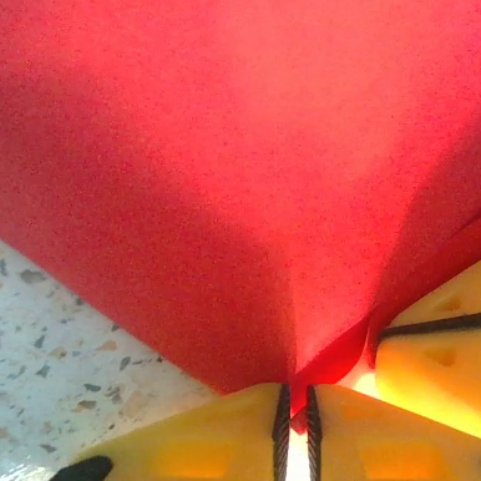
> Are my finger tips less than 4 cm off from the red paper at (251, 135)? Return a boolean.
False
